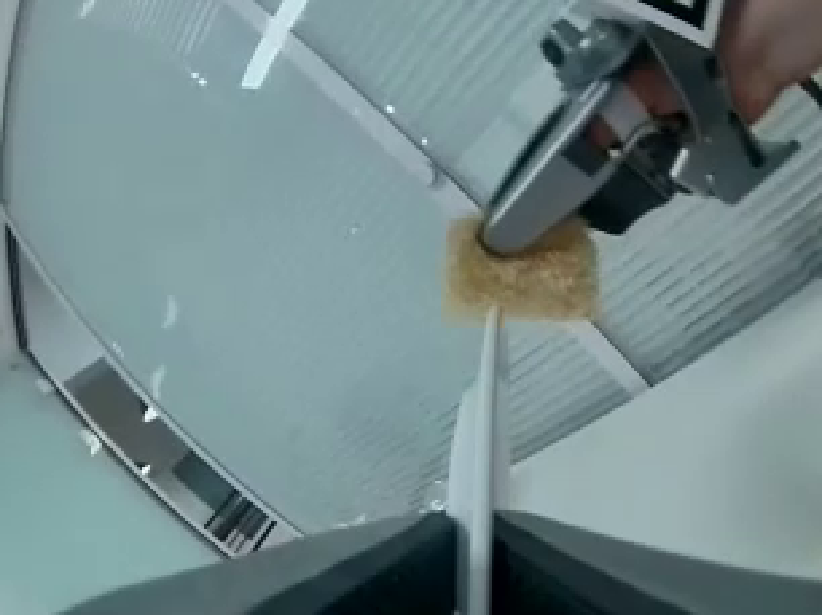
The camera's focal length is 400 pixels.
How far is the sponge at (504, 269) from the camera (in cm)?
21.4
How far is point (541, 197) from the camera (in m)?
0.19
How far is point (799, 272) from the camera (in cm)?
42.9
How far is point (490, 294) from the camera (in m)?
0.22
